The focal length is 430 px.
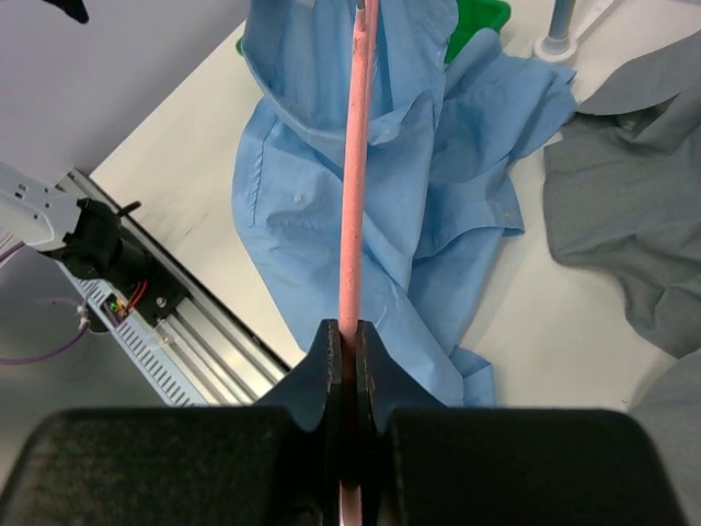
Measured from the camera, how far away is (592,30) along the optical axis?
0.590 m

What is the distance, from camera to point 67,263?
1.717 feet

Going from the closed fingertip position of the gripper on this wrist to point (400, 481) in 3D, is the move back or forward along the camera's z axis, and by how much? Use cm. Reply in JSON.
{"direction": "back", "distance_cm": 11.6}

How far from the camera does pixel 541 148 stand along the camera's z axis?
21.23 inches

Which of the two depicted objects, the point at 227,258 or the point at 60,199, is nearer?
the point at 60,199

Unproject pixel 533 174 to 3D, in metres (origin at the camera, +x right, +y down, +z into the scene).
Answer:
(0.222, -0.115, 0.530)

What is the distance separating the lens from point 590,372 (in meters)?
0.427

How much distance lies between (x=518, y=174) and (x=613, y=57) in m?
0.222

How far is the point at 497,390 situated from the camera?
0.442 m

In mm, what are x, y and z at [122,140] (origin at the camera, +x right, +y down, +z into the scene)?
(-452, -246, 825)

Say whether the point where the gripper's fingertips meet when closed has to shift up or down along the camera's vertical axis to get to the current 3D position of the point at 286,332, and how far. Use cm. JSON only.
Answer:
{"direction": "down", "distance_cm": 6.1}

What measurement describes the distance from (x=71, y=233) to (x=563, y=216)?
22.51 inches

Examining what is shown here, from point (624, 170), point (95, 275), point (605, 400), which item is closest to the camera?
point (605, 400)

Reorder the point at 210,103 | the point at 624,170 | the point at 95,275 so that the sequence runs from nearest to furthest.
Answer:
the point at 624,170, the point at 95,275, the point at 210,103

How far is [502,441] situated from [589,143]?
1.878 ft

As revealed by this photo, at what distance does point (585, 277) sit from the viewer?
1.522ft

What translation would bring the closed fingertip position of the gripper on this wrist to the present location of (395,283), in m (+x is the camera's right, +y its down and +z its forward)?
(0.042, -0.004, 0.275)

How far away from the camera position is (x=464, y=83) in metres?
0.585

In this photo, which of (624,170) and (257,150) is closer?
(257,150)

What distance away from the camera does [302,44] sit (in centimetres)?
33.5

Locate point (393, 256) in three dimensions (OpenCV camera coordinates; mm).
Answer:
(37, -10, 415)

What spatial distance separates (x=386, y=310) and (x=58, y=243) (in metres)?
0.385

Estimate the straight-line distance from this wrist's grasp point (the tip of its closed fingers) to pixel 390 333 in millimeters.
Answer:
273

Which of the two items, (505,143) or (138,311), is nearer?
(505,143)

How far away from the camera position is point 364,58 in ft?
0.483

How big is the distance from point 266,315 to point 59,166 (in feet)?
1.761

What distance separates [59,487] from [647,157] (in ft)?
1.939
